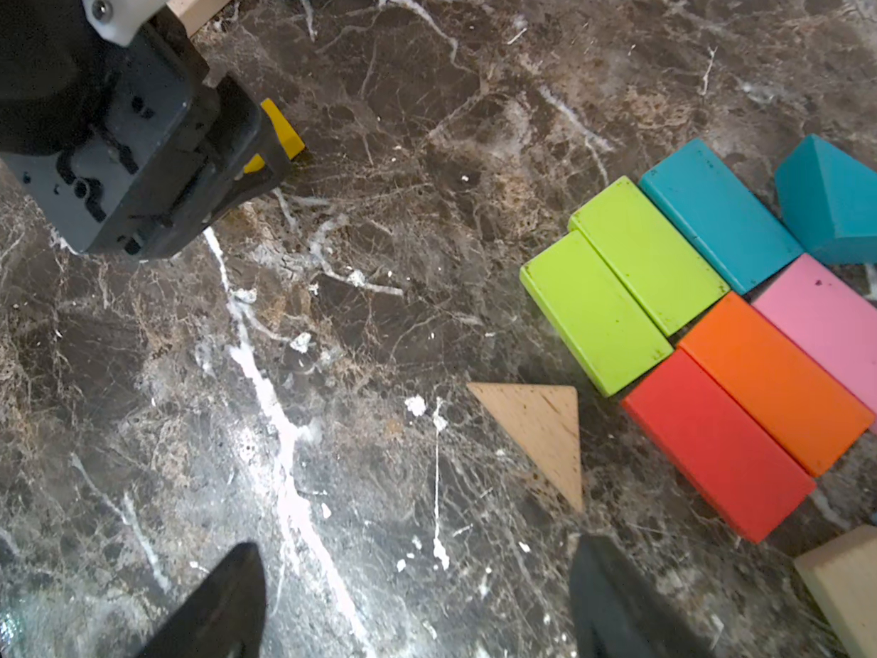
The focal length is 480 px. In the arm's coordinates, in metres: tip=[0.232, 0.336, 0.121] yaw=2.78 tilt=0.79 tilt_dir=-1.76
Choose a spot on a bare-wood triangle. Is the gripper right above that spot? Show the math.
Bare-wood triangle: pixel (542, 433)
Where the gripper would land: (468, 509)
Gap right in the image ≈ 0.029 m
Gap up in the image ≈ 0.027 m
Image right, in the arm's axes = (cos(yaw), sin(yaw)) = (cos(2.78), sin(2.78)) = (-0.935, 0.354)
Image up, in the arm's axes = (-sin(yaw), cos(yaw)) = (-0.354, -0.935)
Move = gap right × image right + gap up × image up = 0.029 × (-0.935, 0.354) + 0.027 × (-0.354, -0.935) = (-0.037, -0.015) m
Target = tip + move = (0.232, 0.336) + (-0.037, -0.015) = (0.195, 0.321) m
Distance to move = √((-0.037)² + (-0.015)²) = 0.040 m
Lined up (within 0.02 m)? 0.040 ≥ 0.02, so no
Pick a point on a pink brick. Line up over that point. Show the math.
Pink brick: pixel (852, 342)
Where the gripper would land: (468, 509)
Gap right in the image ≈ 0.142 m
Gap up in the image ≈ 0.057 m
Image right, in the arm's axes = (cos(yaw), sin(yaw)) = (cos(2.78), sin(2.78)) = (-0.935, 0.354)
Image up, in the arm's axes = (-sin(yaw), cos(yaw)) = (-0.354, -0.935)
Move = gap right × image right + gap up × image up = 0.142 × (-0.935, 0.354) + 0.057 × (-0.354, -0.935) = (-0.153, -0.003) m
Target = tip + move = (0.232, 0.336) + (-0.153, -0.003) = (0.079, 0.333) m
Distance to move = √((-0.153)² + (-0.003)²) = 0.153 m
Lined up to begin with (within 0.02 m)? 0.153 ≥ 0.02, so no
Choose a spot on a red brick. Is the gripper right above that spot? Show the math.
Red brick: pixel (716, 445)
Where the gripper would land: (468, 509)
Gap right in the image ≈ 0.091 m
Gap up in the image ≈ 0.024 m
Image right, in the arm's axes = (cos(yaw), sin(yaw)) = (cos(2.78), sin(2.78)) = (-0.935, 0.354)
Image up, in the arm's axes = (-sin(yaw), cos(yaw)) = (-0.354, -0.935)
Move = gap right × image right + gap up × image up = 0.091 × (-0.935, 0.354) + 0.024 × (-0.354, -0.935) = (-0.094, 0.010) m
Target = tip + move = (0.232, 0.336) + (-0.094, 0.010) = (0.138, 0.346) m
Distance to move = √((-0.094)² + 0.010²) = 0.095 m
Lined up (within 0.02 m)? 0.095 ≥ 0.02, so no
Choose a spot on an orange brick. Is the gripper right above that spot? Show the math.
Orange brick: pixel (775, 383)
Where the gripper would land: (468, 509)
Gap right in the image ≈ 0.114 m
Gap up in the image ≈ 0.044 m
Image right, in the arm's axes = (cos(yaw), sin(yaw)) = (cos(2.78), sin(2.78)) = (-0.935, 0.354)
Image up, in the arm's axes = (-sin(yaw), cos(yaw)) = (-0.354, -0.935)
Move = gap right × image right + gap up × image up = 0.114 × (-0.935, 0.354) + 0.044 × (-0.354, -0.935) = (-0.122, -0.001) m
Target = tip + move = (0.232, 0.336) + (-0.122, -0.001) = (0.110, 0.335) m
Distance to move = √((-0.122)² + (-0.001)²) = 0.122 m
Lined up (within 0.02 m)? 0.122 ≥ 0.02, so no
